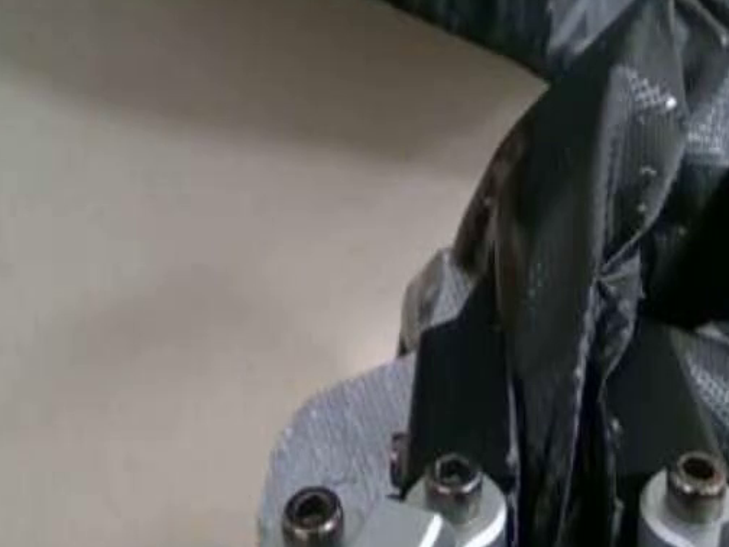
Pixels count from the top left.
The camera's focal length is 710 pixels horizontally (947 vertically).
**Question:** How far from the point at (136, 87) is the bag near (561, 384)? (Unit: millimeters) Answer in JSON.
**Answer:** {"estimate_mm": 258}

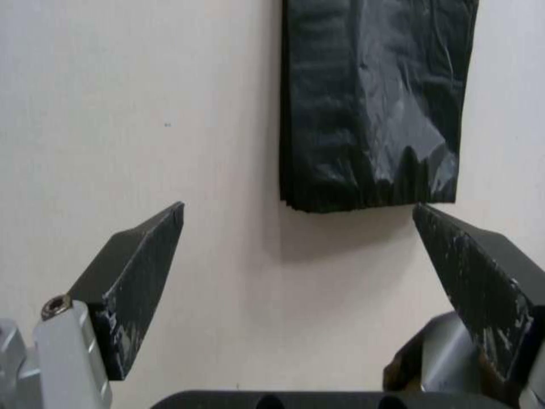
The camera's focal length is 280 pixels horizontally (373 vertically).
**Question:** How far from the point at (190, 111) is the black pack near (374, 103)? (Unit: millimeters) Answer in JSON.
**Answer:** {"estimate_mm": 235}

